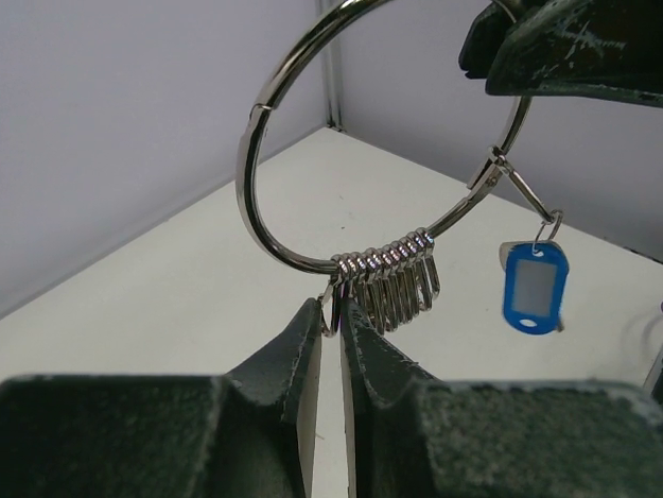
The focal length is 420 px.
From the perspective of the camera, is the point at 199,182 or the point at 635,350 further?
the point at 199,182

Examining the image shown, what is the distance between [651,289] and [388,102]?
0.553m

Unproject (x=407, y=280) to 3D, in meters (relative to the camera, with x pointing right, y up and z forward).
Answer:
(0.028, -0.012, 0.152)

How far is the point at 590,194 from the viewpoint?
0.658 meters

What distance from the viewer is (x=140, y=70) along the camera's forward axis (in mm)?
625

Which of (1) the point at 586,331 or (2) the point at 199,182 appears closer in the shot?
(1) the point at 586,331

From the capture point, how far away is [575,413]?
0.106 feet

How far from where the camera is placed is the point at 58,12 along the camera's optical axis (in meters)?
0.526

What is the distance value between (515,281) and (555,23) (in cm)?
9.7

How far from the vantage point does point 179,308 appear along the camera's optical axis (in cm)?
59.0

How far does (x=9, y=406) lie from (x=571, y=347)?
0.567 m

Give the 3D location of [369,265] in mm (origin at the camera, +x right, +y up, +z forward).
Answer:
(13, -6, 146)

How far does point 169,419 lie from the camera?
0.032m

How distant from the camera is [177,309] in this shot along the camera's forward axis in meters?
0.589

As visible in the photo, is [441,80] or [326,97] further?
[326,97]

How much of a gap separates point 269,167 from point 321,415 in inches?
20.34

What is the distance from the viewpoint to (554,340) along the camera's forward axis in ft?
1.647

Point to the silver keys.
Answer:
[390, 277]
